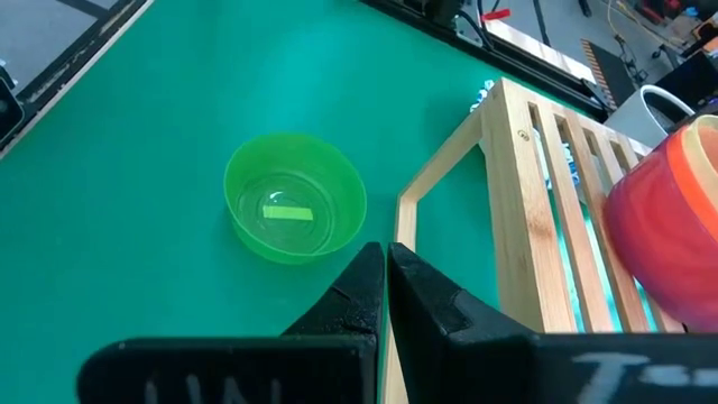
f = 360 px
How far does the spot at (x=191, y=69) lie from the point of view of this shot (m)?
It's about 0.375 meters away.

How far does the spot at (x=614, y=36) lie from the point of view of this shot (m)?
It's about 3.597 meters away.

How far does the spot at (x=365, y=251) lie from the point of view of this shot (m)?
It's about 0.098 meters away.

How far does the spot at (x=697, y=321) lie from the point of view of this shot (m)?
It's about 0.187 meters away.

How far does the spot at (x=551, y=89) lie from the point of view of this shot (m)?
It's about 0.660 meters away.

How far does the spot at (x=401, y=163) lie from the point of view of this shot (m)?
It's about 0.425 meters away.

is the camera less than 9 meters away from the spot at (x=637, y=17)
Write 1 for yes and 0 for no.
1

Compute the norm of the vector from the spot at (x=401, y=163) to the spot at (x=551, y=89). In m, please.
Estimated: 0.417 meters.

